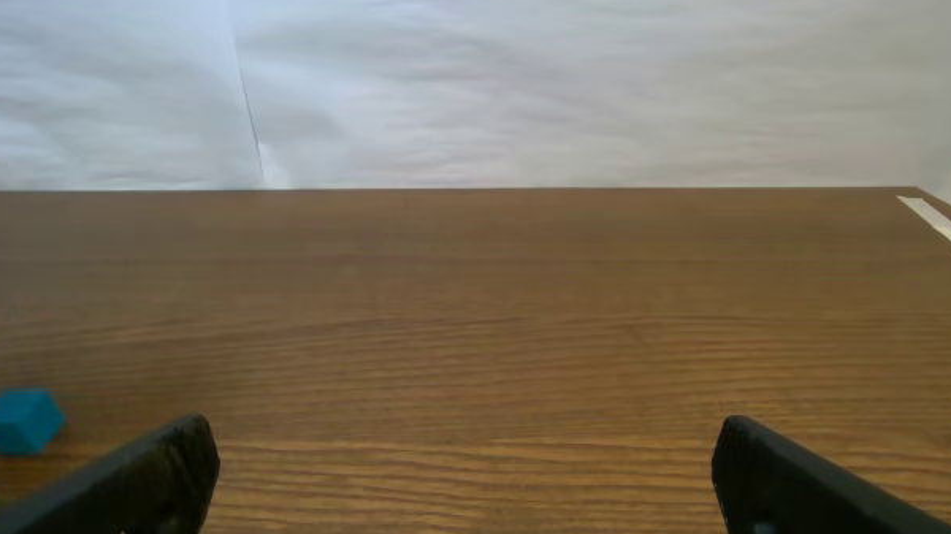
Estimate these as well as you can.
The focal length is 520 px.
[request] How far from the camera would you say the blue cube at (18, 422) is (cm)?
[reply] 29.4
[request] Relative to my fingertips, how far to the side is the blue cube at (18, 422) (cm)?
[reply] left by 25.7
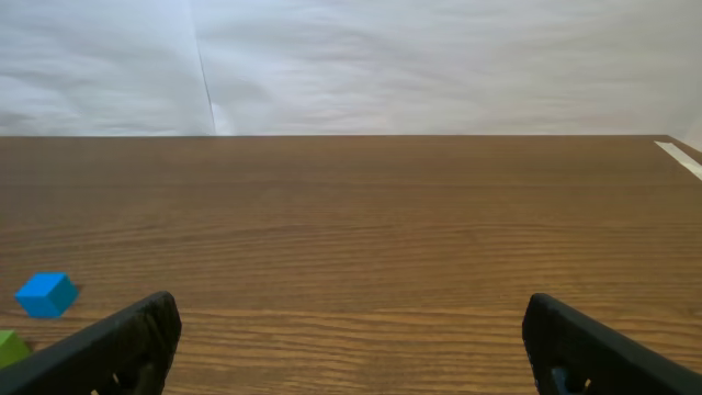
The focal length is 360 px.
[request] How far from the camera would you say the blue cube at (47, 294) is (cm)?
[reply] 29.6
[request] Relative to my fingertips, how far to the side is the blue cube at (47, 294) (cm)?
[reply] left by 25.4
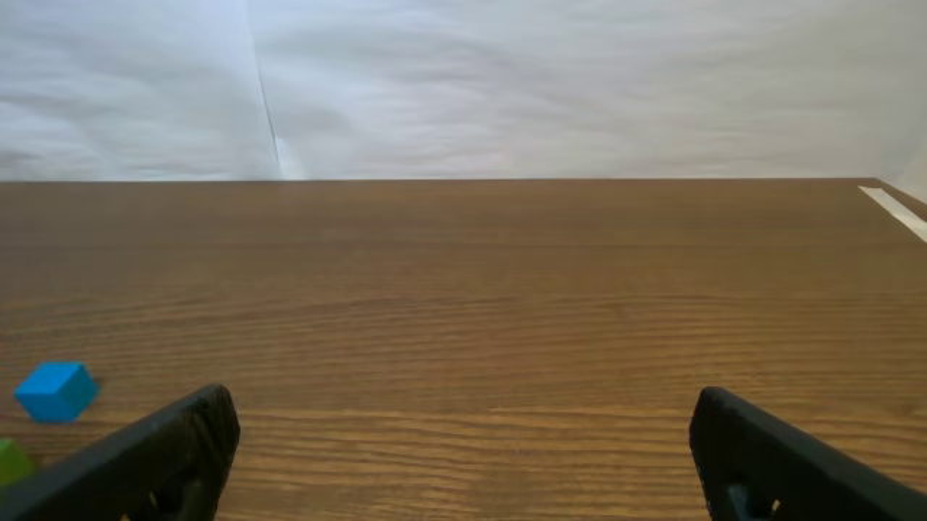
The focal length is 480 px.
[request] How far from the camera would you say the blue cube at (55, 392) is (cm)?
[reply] 29.4
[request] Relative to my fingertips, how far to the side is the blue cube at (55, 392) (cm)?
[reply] left by 25.6
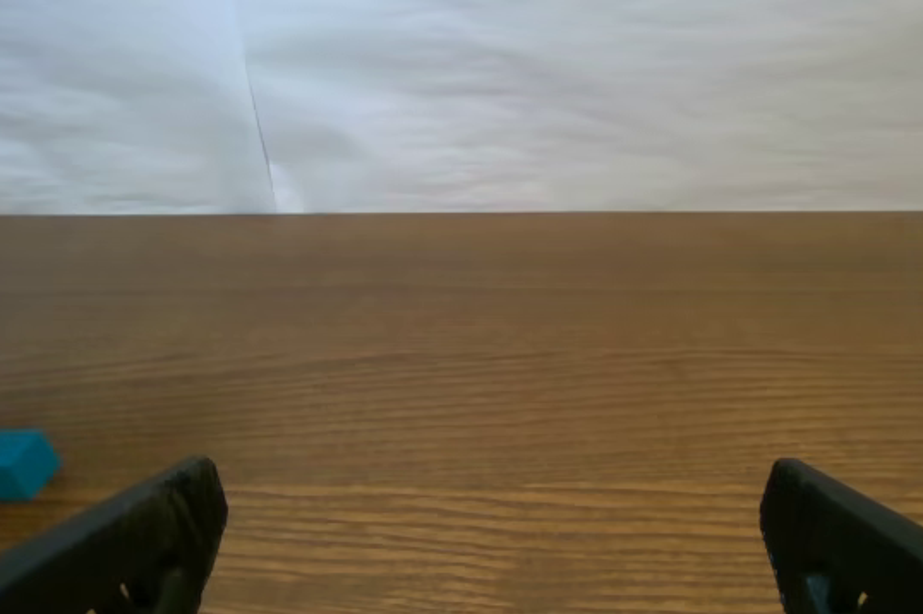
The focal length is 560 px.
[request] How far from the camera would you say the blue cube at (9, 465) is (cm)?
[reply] 29.4
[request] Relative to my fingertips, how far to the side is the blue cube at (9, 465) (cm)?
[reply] left by 25.7
